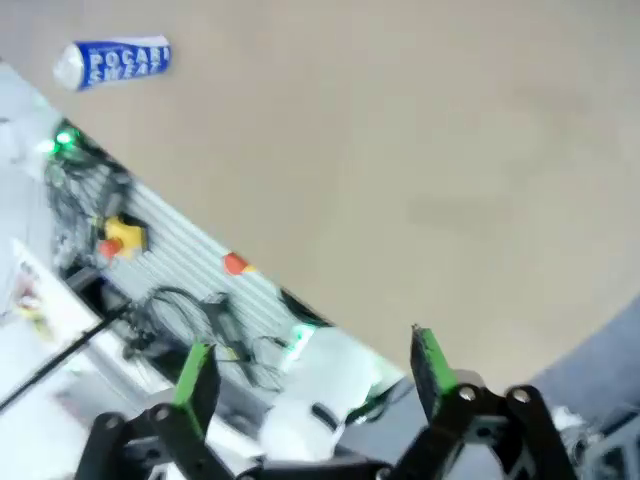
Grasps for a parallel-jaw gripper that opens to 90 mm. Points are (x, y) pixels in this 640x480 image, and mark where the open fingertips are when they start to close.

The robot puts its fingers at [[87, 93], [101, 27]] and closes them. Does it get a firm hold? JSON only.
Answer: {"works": true}

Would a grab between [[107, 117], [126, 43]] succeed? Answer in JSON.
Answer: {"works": false, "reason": "misses"}

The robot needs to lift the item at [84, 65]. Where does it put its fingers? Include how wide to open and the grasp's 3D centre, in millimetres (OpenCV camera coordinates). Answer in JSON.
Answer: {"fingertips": [[92, 29], [94, 95]], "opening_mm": 70, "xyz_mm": [-226, -185, 277]}

